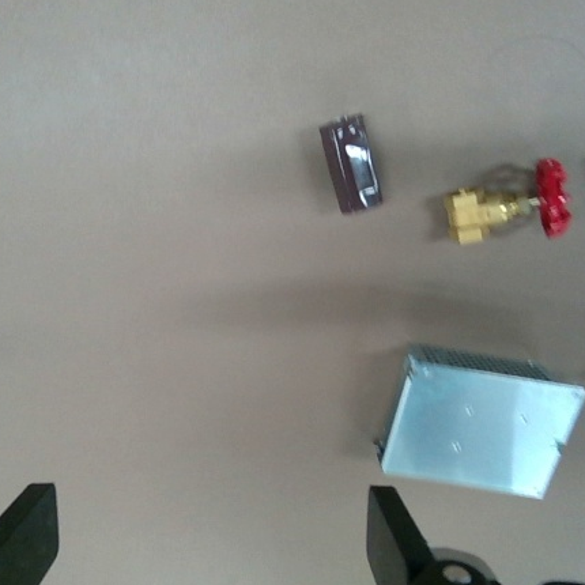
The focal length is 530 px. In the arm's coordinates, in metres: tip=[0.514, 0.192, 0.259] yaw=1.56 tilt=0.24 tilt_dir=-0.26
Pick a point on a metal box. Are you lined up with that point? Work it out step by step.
Metal box: pixel (483, 422)
Where the gripper would land: (250, 291)
Gap right in the picture ≈ 0.176 m
Gap up in the picture ≈ -0.092 m
Picture right, in the arm's axes = (cos(yaw), sin(yaw)) = (cos(1.56), sin(1.56)) = (0.011, 1.000)
Picture up, in the arm's axes = (-sin(yaw), cos(yaw)) = (-1.000, 0.011)
Move = gap right × picture right + gap up × picture up = 0.176 × (0.011, 1.000) + (-0.092) × (-1.000, 0.011) = (0.094, 0.175) m
Goal = tip + move = (0.514, 0.192) + (0.094, 0.175) = (0.608, 0.367) m
Length of the move = √(0.094² + 0.175²) = 0.199 m
Lined up (within 0.02 m)? 0.199 ≥ 0.02, so no
